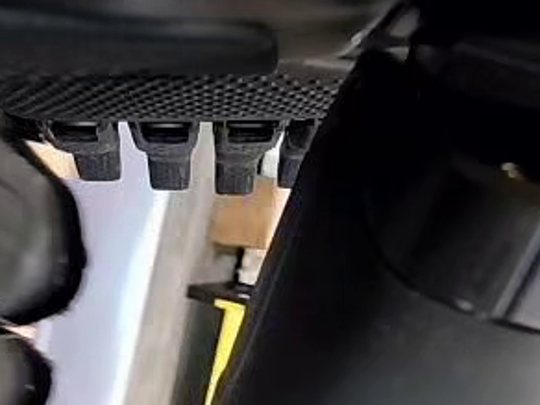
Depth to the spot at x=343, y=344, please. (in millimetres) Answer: Roughly 63mm.
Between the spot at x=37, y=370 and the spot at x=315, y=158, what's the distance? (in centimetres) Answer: The distance is about 39.9cm.
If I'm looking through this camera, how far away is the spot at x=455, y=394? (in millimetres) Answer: Depth: 63mm.
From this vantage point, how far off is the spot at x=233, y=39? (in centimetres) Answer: That's 5.7cm.
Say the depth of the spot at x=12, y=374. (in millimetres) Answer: Estimated at 371mm.
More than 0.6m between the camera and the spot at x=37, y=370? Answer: No.
